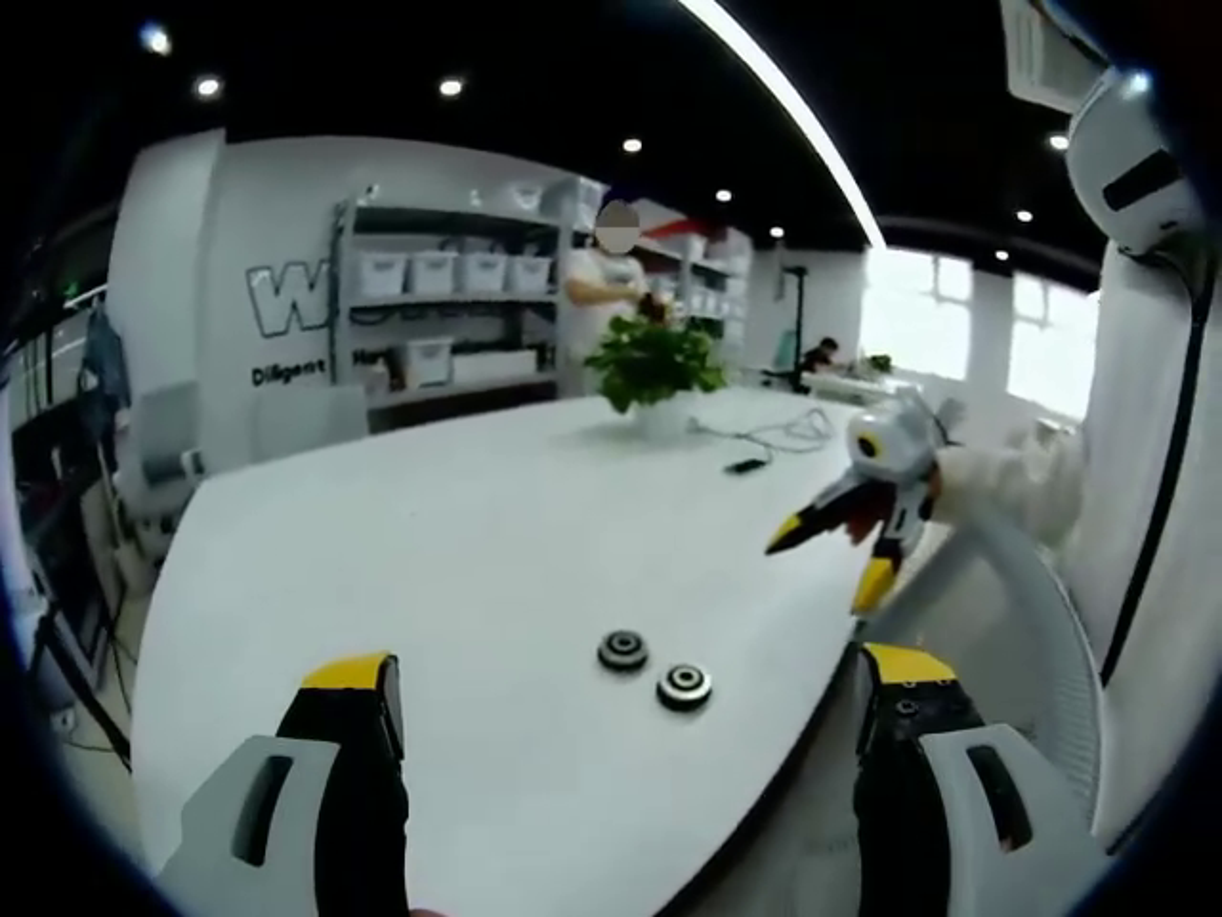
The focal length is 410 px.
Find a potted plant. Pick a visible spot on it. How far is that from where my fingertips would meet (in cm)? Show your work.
Where the fingertips would meet: pixel (634, 657), depth ~ 11.6 cm
Potted plant: pixel (652, 362), depth ~ 92.9 cm
Ahead = object depth - fingertip depth = 92.9 - 11.6 = 81.3 cm
Right of the fingertips ~ 6.5 cm
Down from the fingertips ~ -30.7 cm
Total distance = sqrt(ahead**2 + right**2 + down**2) = sqrt(81.3**2 + 6.5**2 + (-30.7)**2) = 87.1 cm
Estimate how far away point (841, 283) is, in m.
4.474
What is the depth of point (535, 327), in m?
3.022
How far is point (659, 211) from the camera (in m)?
3.764
